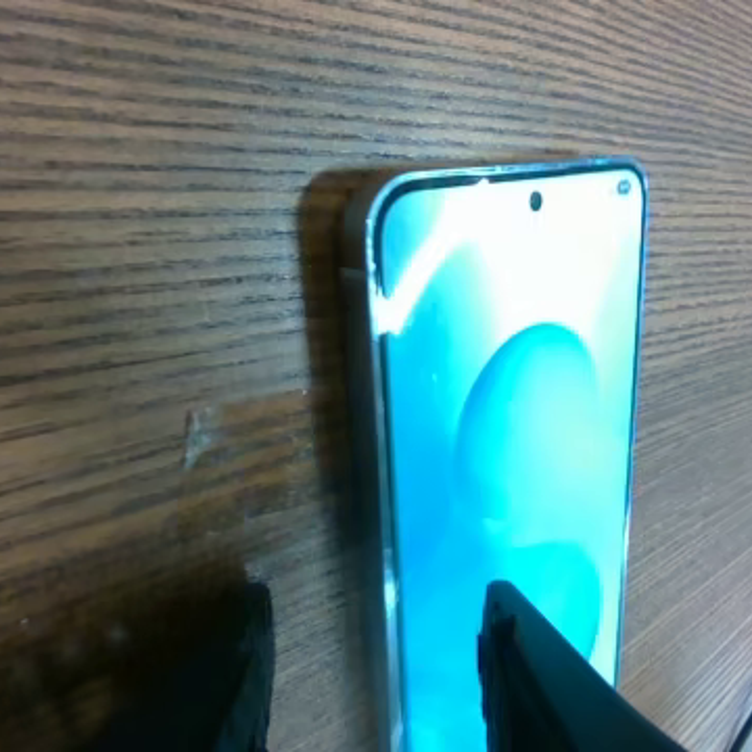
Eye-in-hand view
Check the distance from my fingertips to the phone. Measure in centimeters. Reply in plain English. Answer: The distance from the fingertips to the phone is 5.5 cm.
